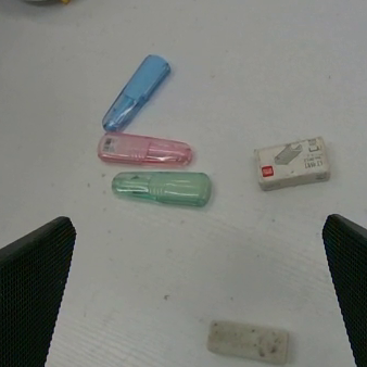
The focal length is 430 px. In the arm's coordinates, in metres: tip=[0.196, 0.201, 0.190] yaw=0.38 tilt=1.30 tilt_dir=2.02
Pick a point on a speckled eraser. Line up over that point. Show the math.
Speckled eraser: at (248, 341)
Going straight down, the gripper lands at: (267, 289)
Gap right in the image ≈ -0.014 m
Gap up in the image ≈ -0.034 m
Image right, in the arm's axes = (cos(yaw), sin(yaw)) = (cos(0.38), sin(0.38)) = (0.929, 0.371)
Image up, in the arm's axes = (-sin(yaw), cos(yaw)) = (-0.371, 0.929)
Move = gap right * image right + gap up * image up = -0.014 * (0.929, 0.371) + (-0.034) * (-0.371, 0.929) = (0.000, -0.037) m
Goal = tip + move = (0.196, 0.201) + (0.000, -0.037) = (0.196, 0.164) m
Length of the move = sqrt(0.000^2 + (-0.037)^2) = 0.037 m
Lined up before moving (within 0.02 m)? 0.037 >= 0.02, so no
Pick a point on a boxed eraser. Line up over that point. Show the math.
Boxed eraser: at (291, 164)
Going straight down, the gripper lands at: (267, 289)
Gap right in the image ≈ 0.026 m
Gap up in the image ≈ 0.090 m
Image right, in the arm's axes = (cos(yaw), sin(yaw)) = (cos(0.38), sin(0.38)) = (0.929, 0.371)
Image up, in the arm's axes = (-sin(yaw), cos(yaw)) = (-0.371, 0.929)
Move = gap right * image right + gap up * image up = 0.026 * (0.929, 0.371) + 0.090 * (-0.371, 0.929) = (-0.009, 0.093) m
Goal = tip + move = (0.196, 0.201) + (-0.009, 0.093) = (0.187, 0.294) m
Length of the move = sqrt((-0.009)^2 + 0.093^2) = 0.093 m
Lined up before moving (within 0.02 m)? 0.093 >= 0.02, so no
